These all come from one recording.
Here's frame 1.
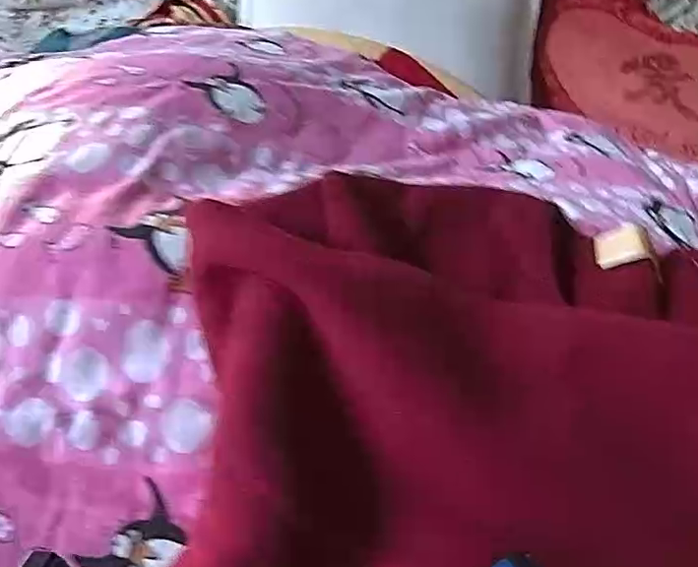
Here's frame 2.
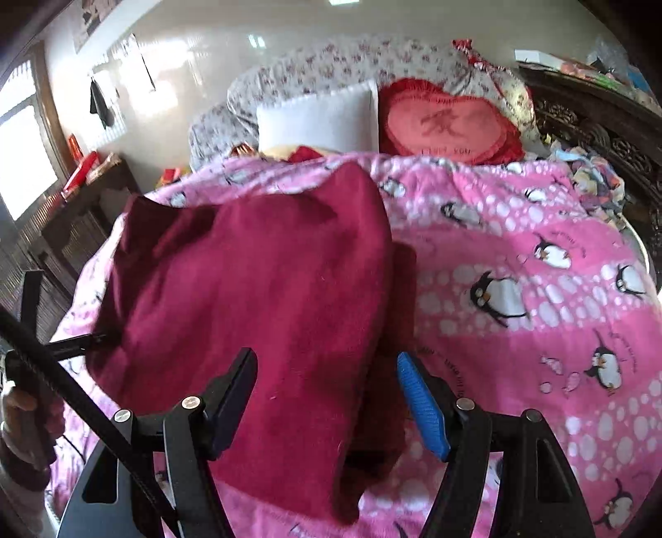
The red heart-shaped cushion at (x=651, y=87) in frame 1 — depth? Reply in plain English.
It's 732 millimeters away.
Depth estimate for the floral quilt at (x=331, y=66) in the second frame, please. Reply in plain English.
599 millimeters.
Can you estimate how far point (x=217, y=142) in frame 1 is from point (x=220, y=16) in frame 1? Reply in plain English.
Close to 483 millimeters.
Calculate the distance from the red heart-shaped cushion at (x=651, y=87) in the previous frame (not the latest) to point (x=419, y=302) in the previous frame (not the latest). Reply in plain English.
I'd say 706 millimeters.
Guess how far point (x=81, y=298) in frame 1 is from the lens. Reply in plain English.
Looks like 222 millimeters.
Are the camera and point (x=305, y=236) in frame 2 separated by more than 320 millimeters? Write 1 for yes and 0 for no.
0
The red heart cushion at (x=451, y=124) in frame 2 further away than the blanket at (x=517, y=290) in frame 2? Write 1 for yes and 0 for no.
1
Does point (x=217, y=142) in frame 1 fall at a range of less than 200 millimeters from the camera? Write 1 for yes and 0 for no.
0
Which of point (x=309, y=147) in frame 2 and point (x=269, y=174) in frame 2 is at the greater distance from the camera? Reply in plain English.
That's point (x=309, y=147) in frame 2.
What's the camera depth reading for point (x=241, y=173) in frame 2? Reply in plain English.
Estimated at 441 millimeters.
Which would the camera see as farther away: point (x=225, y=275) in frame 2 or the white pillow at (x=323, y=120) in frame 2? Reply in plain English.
The white pillow at (x=323, y=120) in frame 2 sits farther back.
